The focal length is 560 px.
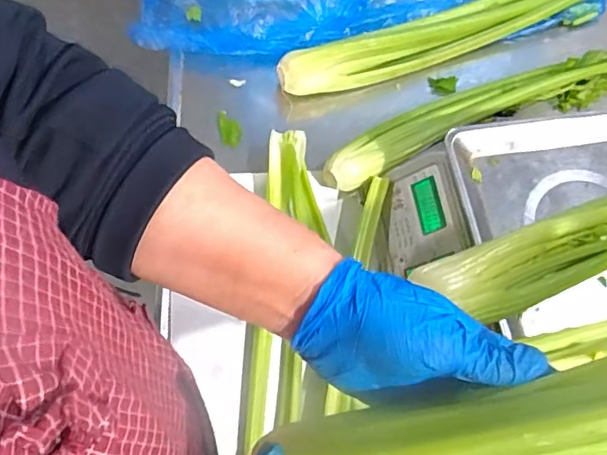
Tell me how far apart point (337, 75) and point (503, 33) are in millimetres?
242

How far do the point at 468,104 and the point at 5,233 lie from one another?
23.25 inches

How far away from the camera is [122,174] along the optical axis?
0.292 metres

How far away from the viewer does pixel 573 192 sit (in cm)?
56.7

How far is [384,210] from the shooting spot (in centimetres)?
62.2

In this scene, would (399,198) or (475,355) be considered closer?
(475,355)

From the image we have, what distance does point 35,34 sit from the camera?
29.5cm

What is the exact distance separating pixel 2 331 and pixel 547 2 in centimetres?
77.5

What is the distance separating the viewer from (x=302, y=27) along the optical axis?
700mm

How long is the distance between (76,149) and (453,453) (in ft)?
0.789

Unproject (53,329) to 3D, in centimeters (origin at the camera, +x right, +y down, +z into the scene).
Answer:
(-9.1, 3.7, 20.3)

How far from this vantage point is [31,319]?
19.4 centimetres

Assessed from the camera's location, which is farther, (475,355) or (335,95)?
(335,95)

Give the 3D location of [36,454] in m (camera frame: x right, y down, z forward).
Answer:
(-0.084, 0.071, 0.175)

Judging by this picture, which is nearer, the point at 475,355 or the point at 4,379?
the point at 4,379

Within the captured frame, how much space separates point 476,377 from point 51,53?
282 mm

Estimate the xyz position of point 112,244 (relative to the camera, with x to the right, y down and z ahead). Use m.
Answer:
(-0.103, 0.009, 0.303)

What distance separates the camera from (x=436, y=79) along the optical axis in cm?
72.1

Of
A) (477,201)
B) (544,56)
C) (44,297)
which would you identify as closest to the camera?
(44,297)

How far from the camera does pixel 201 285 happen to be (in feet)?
1.030

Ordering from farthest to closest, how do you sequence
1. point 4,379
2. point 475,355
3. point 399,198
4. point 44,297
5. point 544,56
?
point 544,56, point 399,198, point 475,355, point 44,297, point 4,379

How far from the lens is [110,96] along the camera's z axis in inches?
11.97

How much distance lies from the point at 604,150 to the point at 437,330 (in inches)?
15.69
